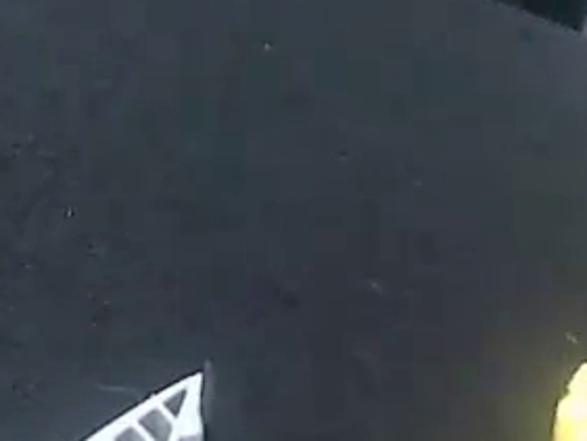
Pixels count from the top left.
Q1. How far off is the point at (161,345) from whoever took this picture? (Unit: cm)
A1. From the lens, the point at (161,345) is about 26.9 centimeters away.

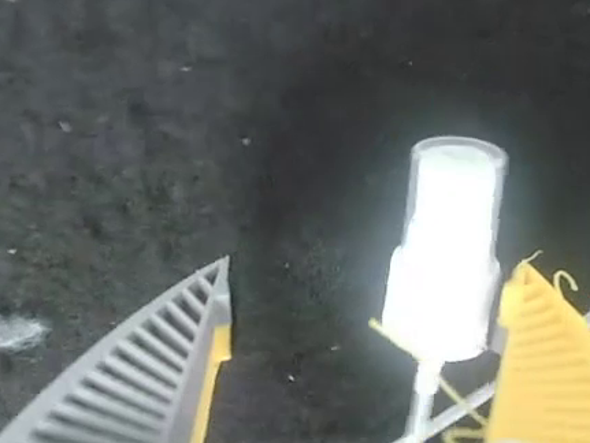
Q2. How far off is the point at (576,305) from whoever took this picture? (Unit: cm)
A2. From the lens, the point at (576,305) is about 14.3 centimeters away.

